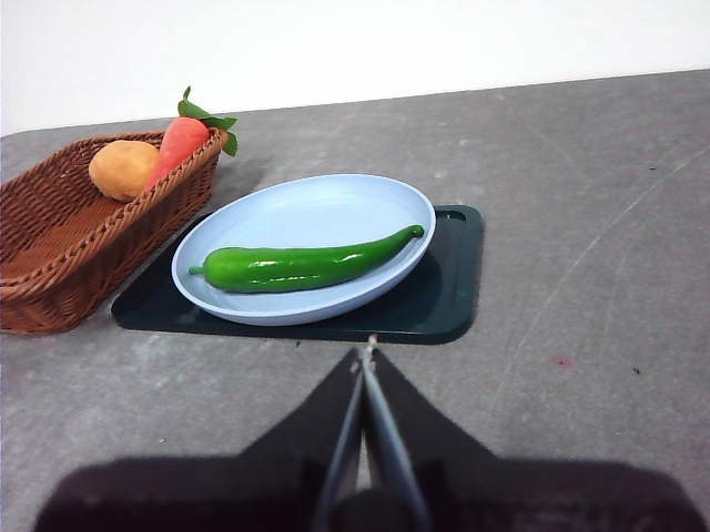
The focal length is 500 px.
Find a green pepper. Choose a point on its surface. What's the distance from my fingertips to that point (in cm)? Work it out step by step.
Where the fingertips would meet: at (367, 384), depth ≈ 12.3 cm
Green pepper: at (306, 266), depth ≈ 34.1 cm
Forward = object depth - fingertip depth = 34.1 - 12.3 = 21.8 cm
Right of the fingertips ≈ -4.0 cm
Down from the fingertips ≈ -2.8 cm
Straight-line distance = √(forward² + right² + down²) = √(21.8² + (-4.0)² + (-2.8)²) = 22.3 cm
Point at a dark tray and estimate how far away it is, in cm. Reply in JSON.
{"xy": [450, 277], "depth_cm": 34.7}
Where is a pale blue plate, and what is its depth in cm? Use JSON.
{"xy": [333, 205], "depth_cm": 44.1}
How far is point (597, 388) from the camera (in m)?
0.257
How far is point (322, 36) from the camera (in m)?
0.693
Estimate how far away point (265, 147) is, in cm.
63.9
